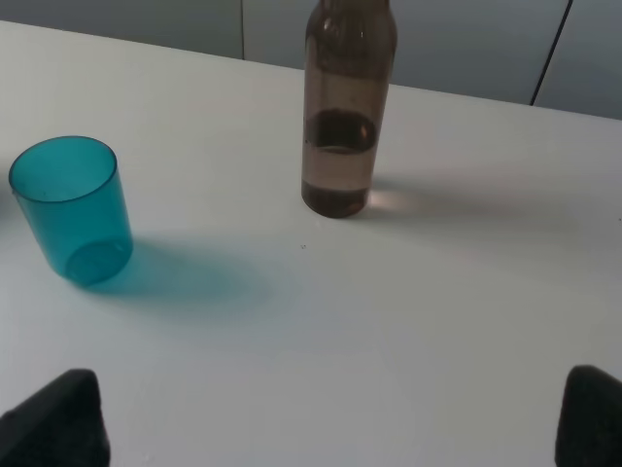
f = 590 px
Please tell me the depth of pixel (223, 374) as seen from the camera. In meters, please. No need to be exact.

I'd estimate 0.41 m.

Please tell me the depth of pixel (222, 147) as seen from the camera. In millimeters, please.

568 mm or so.

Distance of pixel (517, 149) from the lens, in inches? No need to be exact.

24 in, roughly.

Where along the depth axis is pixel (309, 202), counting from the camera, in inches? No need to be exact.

21 in or so.

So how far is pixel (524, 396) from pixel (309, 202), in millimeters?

They're about 232 mm apart.

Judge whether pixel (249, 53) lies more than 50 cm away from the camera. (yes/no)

Yes

